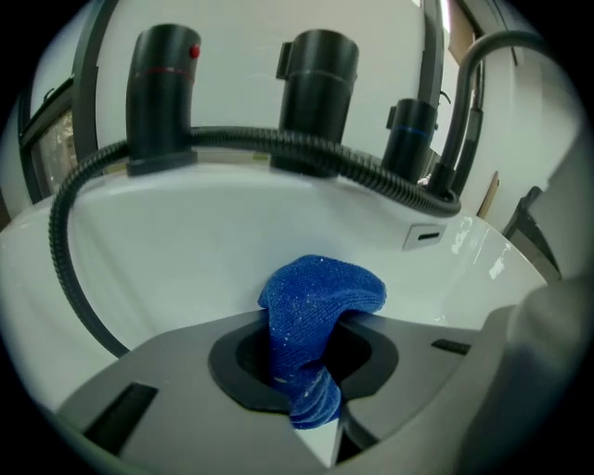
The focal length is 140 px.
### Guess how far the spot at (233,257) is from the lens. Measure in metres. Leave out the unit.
0.078

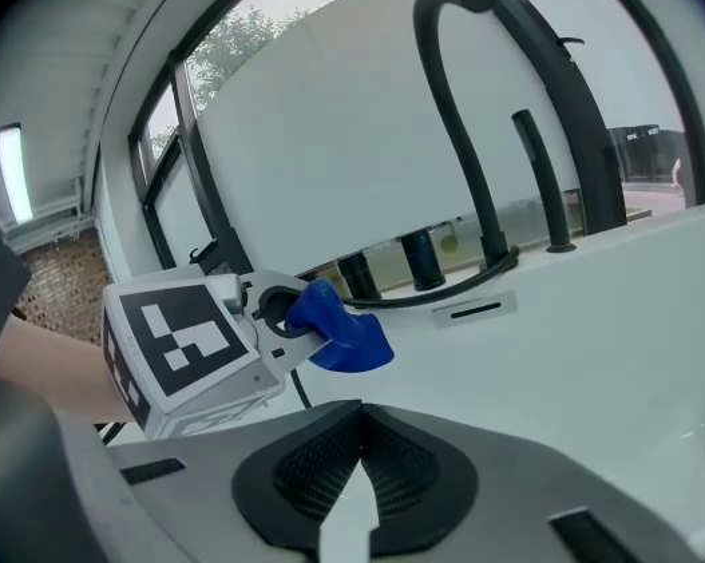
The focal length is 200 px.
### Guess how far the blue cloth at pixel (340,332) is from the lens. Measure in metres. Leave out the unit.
0.179

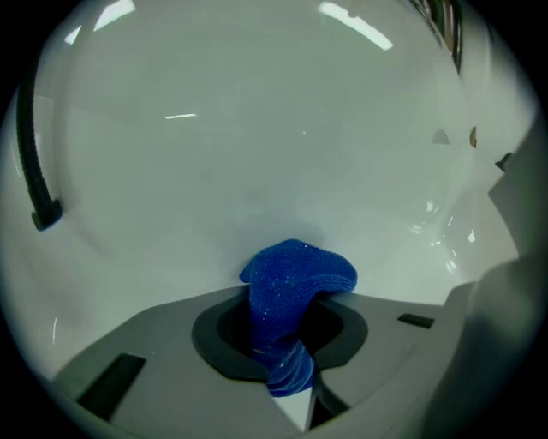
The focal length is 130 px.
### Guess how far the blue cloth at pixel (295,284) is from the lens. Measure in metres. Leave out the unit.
0.066

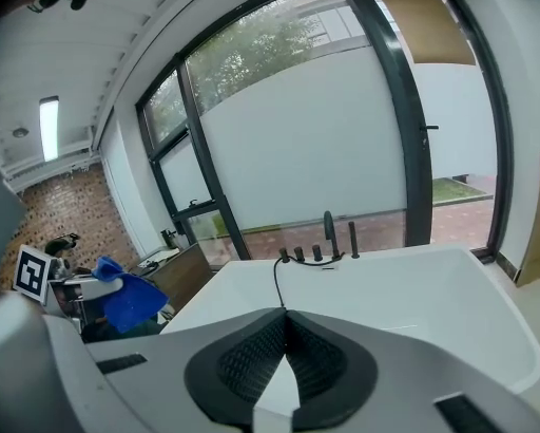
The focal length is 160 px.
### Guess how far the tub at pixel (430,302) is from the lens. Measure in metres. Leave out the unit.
0.511

